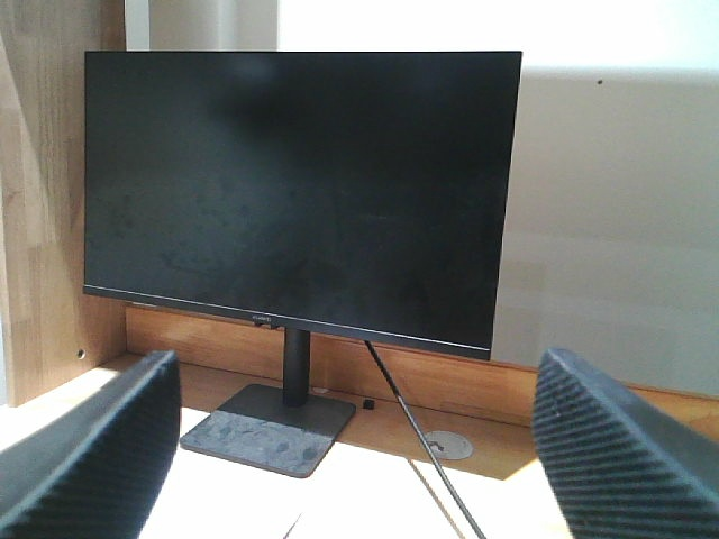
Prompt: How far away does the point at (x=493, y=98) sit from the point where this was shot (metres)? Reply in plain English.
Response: The point at (x=493, y=98) is at a depth of 0.552 m.

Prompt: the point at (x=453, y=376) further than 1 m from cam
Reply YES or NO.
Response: NO.

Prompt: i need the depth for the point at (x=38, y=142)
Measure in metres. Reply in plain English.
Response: The estimated depth of the point at (x=38, y=142) from the camera is 0.753 m.

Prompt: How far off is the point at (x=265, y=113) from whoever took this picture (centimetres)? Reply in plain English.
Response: The point at (x=265, y=113) lies at roughly 64.0 cm from the camera.

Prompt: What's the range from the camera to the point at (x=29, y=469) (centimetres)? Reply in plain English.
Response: In camera coordinates, the point at (x=29, y=469) has a depth of 7.2 cm.

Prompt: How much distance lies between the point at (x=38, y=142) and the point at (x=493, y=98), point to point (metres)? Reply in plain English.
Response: The distance of the point at (x=38, y=142) from the point at (x=493, y=98) is about 0.597 m.

